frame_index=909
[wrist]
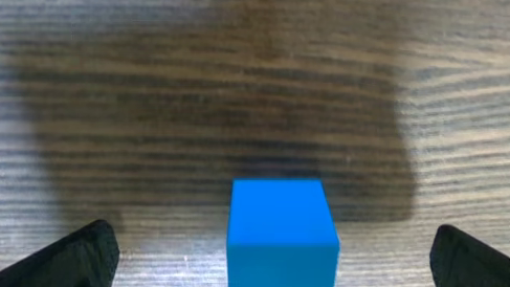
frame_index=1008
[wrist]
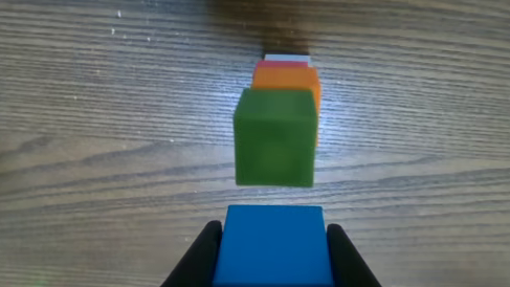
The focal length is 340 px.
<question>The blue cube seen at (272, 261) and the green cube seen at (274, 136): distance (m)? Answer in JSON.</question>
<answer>{"estimate_m": 0.042}</answer>
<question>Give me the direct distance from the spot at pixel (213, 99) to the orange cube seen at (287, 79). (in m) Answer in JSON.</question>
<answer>{"estimate_m": 0.088}</answer>
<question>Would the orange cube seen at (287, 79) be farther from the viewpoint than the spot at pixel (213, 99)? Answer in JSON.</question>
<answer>{"estimate": false}</answer>
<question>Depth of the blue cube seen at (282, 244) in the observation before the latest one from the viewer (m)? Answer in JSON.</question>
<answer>{"estimate_m": 0.075}</answer>
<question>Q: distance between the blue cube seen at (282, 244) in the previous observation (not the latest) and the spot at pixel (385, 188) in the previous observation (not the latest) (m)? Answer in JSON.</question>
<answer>{"estimate_m": 0.042}</answer>
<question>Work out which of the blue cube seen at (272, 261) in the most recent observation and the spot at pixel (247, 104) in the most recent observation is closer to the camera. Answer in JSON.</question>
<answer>{"estimate": "blue cube seen at (272, 261) in the most recent observation"}</answer>
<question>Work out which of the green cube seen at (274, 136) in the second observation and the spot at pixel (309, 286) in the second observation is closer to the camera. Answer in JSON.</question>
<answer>{"estimate": "spot at pixel (309, 286) in the second observation"}</answer>
